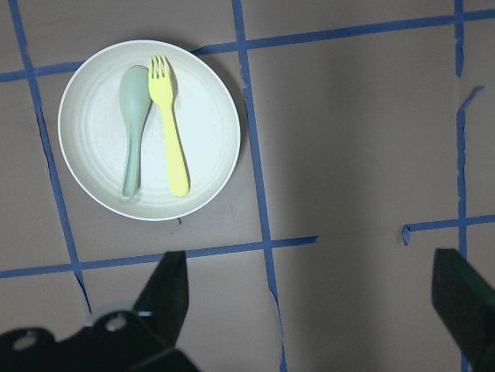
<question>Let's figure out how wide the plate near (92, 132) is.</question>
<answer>I'd put it at 198 mm.</answer>
